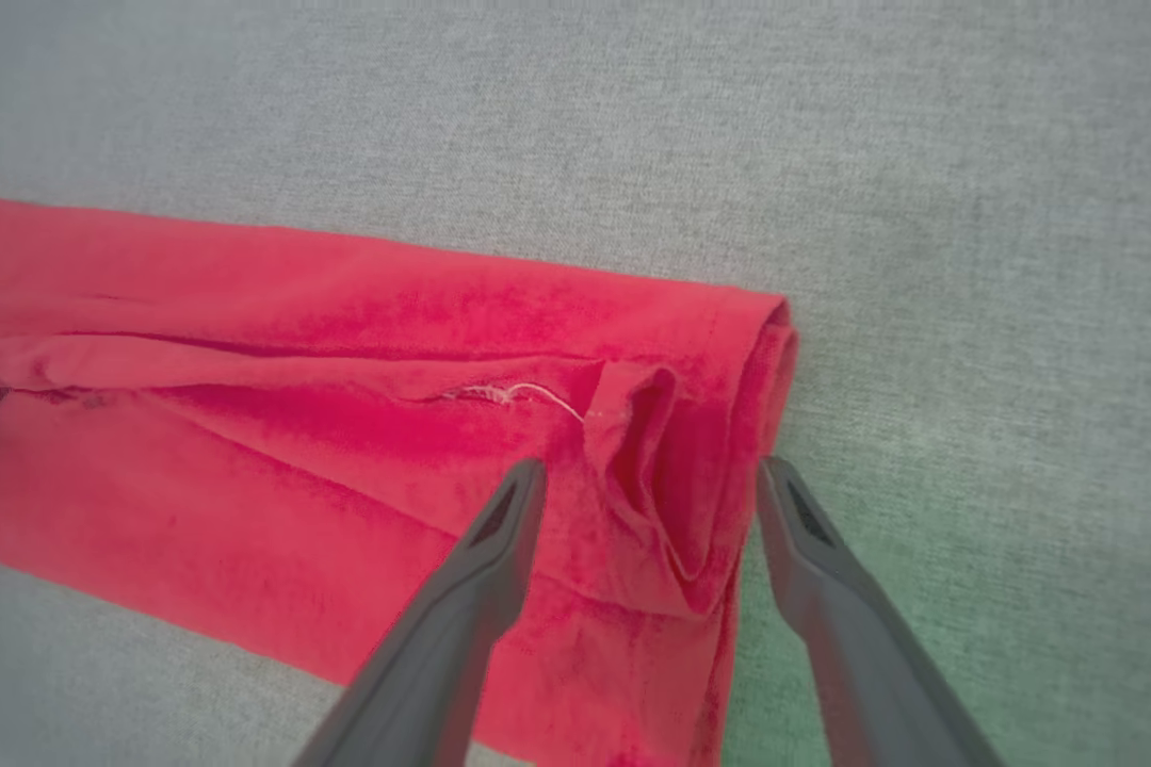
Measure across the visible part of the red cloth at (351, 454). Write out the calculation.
Actual span ~ 13.1 cm
Edge pixels: (321, 675), (381, 240)
Apparent span = sqrt((381 - 321)**2 + (675 - 240)**2) = 439 px
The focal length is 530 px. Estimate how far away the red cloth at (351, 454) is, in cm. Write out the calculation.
Distance = focal length * actual span / apparent span = 530 * 13.1 / 439 = 15.8 cm
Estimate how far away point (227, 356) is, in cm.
16.3
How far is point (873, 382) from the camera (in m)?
0.137
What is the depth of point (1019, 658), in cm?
11.5
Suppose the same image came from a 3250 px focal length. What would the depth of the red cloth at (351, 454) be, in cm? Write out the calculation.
Distance = focal length * actual span / apparent span = 3250 * 13.1 / 439 = 97.0 cm
